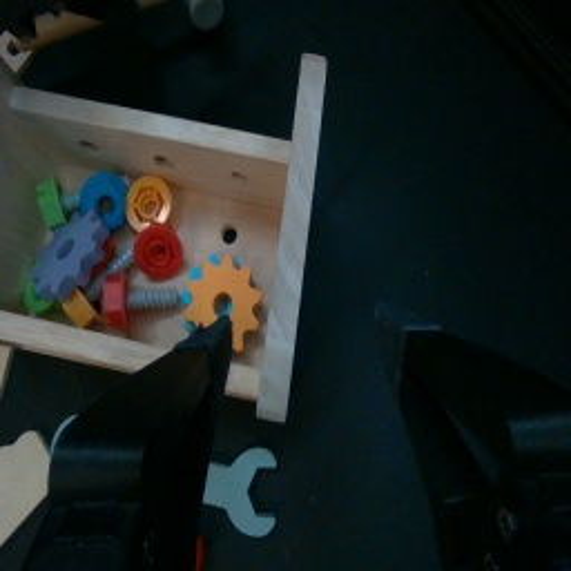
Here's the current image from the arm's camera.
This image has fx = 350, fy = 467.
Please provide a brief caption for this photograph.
Gripper above a wooden box of colourful toy parts

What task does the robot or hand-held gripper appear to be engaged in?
The gripper appears to be handling or sorting toy parts around a wooden box.

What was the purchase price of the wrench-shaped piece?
The photo cannot show that.

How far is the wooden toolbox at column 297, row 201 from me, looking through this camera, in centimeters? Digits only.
16.6

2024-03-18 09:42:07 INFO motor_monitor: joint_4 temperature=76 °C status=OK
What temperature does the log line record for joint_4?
The log line records a temperature of 76 °C for joint_4.

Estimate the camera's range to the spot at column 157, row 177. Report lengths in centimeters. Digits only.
25.5

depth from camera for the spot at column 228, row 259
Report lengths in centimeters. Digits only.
25.6

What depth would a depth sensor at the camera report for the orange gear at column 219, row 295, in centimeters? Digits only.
25.6

